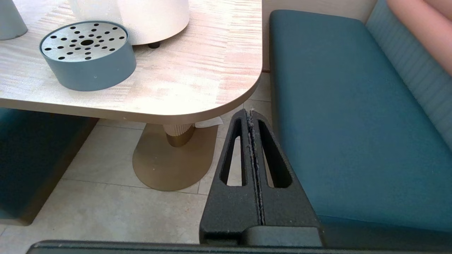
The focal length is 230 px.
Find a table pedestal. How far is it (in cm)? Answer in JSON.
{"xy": [171, 165], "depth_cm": 106.2}
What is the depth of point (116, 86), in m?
0.343
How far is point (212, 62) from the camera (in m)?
0.393
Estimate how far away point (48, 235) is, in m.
0.870
